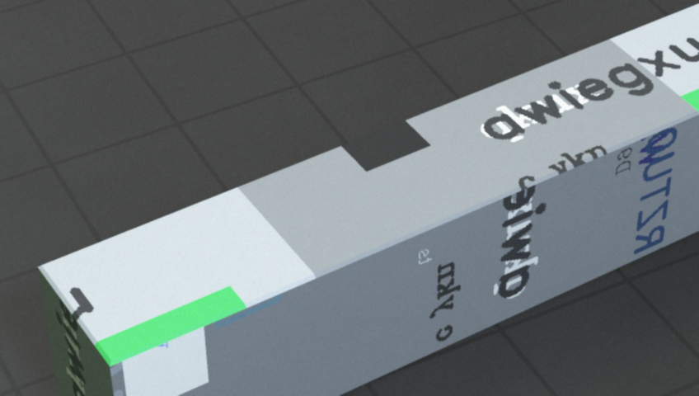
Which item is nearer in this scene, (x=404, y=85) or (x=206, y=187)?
(x=206, y=187)

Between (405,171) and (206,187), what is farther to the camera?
(206,187)

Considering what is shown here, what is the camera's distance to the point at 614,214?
0.490 metres

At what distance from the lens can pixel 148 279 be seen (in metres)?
0.440

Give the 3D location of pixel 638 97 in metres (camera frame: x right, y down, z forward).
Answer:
(0.075, -0.026, 0.490)

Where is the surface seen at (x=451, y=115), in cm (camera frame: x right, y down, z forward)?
(2.6, -2.1, 48.5)

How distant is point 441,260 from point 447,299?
14 millimetres

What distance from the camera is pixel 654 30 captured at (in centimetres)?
51.2

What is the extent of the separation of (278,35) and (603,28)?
101 millimetres

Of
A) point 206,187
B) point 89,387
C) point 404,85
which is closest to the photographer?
point 89,387

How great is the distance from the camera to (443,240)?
0.458m

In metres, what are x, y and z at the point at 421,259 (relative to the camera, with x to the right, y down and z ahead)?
(0.017, 0.015, 0.458)

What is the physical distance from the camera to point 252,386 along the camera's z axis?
45.1 cm

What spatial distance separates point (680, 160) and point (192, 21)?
175mm

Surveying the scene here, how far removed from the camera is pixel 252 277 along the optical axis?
0.440m

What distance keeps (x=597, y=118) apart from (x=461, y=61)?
0.100 m

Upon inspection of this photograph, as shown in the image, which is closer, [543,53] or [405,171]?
[405,171]

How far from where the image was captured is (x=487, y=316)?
0.485m

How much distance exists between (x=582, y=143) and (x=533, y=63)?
0.338 ft

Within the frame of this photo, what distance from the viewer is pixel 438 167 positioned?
0.469 meters

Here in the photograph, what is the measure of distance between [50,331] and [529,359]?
0.395ft

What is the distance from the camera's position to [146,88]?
1.862 feet

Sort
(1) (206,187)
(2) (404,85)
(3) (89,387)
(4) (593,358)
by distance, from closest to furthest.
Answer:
(3) (89,387)
(4) (593,358)
(1) (206,187)
(2) (404,85)
